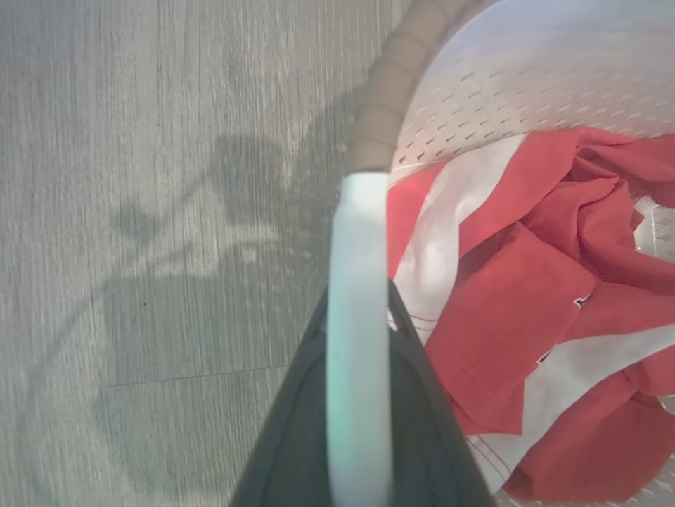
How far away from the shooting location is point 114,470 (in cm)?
20.7

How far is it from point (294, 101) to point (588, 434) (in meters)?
0.262

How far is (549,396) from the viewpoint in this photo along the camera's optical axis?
0.175 meters

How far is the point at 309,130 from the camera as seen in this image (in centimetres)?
21.5

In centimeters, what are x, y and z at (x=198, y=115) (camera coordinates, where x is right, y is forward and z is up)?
(-8.1, 20.7, 8.1)

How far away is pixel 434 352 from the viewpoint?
0.576 ft

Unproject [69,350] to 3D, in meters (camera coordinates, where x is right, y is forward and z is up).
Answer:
(-0.147, 0.202, -0.053)

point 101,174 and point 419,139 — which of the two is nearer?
point 419,139

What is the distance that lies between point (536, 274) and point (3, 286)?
0.284 metres

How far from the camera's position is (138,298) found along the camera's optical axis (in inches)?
8.11

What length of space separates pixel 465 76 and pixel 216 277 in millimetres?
168

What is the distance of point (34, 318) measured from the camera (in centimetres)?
19.9

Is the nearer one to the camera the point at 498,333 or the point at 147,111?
the point at 498,333

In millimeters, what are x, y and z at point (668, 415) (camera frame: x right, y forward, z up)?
(207, 192, -102)

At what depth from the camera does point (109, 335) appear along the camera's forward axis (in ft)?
0.671

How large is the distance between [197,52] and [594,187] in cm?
23.8

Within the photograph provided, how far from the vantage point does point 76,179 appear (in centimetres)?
20.0

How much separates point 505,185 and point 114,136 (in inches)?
8.52

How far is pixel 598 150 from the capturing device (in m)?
0.184

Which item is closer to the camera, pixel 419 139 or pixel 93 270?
pixel 419 139

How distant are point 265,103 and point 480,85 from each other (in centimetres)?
12.8
